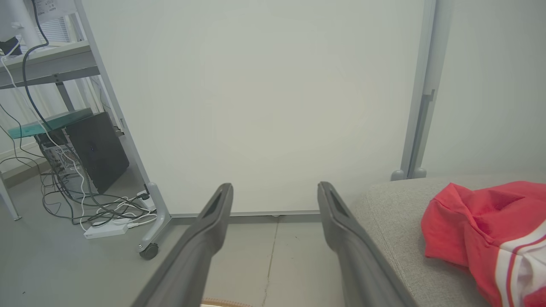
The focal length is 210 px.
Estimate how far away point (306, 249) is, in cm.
77.2
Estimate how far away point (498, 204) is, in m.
0.24
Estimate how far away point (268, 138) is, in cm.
73.0
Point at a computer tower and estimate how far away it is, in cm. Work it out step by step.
Pixel: (88, 135)
Edges: (70, 123), (101, 193)
Size in pixels = sqrt((101 - 70)^2 + (193 - 123)^2) = 77 px
True size: about 45.9 cm
Depth = focal length * true size / size in pixels = 210 * 45.9 / 77 = 125.2 cm
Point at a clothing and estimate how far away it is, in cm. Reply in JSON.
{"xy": [482, 224], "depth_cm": 22.5}
